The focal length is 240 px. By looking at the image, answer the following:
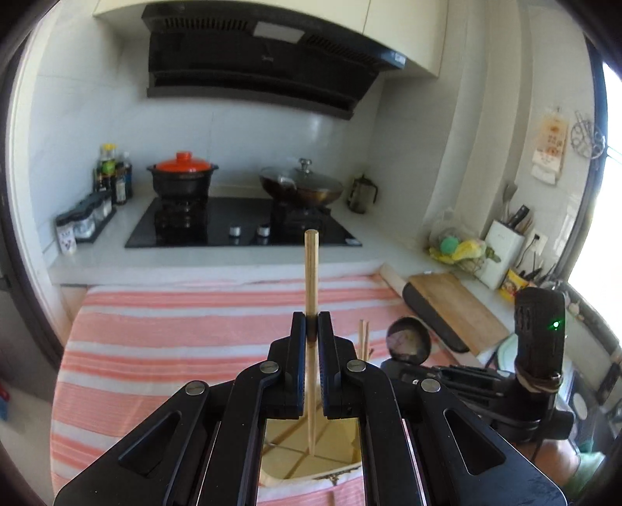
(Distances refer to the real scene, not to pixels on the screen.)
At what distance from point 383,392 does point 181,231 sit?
2.358 ft

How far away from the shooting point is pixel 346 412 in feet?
0.219

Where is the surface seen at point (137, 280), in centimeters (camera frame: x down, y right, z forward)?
(5.6, -41.9, 47.6)

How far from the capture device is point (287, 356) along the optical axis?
0.088 meters

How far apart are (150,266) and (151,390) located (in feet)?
0.993

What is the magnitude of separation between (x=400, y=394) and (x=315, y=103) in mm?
1046

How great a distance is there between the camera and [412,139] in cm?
86.6

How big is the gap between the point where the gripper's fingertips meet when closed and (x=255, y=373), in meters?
0.059

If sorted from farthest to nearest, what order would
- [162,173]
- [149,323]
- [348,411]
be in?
[162,173] > [149,323] > [348,411]

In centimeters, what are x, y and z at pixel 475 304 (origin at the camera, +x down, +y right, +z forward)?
(14.1, 50.7, 59.6)

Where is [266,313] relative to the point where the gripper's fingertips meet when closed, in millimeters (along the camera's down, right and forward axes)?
(92, -96, 396)

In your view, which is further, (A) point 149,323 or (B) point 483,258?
(B) point 483,258

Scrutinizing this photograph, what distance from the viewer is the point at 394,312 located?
62.6 centimetres

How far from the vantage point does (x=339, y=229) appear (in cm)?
90.0

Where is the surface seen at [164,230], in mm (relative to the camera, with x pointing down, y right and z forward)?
(-83, -435, 629)

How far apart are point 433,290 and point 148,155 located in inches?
46.13

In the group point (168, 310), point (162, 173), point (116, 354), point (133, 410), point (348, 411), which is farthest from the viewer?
point (162, 173)

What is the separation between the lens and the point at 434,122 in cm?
74.3

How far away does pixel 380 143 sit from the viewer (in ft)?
3.459

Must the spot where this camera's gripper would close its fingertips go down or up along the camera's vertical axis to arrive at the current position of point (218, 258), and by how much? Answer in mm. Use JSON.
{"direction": "up", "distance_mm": 33}

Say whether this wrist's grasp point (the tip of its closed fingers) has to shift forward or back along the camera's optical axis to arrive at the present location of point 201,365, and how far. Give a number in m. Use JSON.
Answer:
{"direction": "forward", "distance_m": 0.239}

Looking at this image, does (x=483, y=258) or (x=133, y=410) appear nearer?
(x=133, y=410)

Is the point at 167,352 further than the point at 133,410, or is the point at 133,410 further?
the point at 167,352

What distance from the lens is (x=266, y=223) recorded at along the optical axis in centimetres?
80.8

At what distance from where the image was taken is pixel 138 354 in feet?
1.113

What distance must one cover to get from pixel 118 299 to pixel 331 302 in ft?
1.761

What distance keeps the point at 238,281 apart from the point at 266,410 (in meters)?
0.547
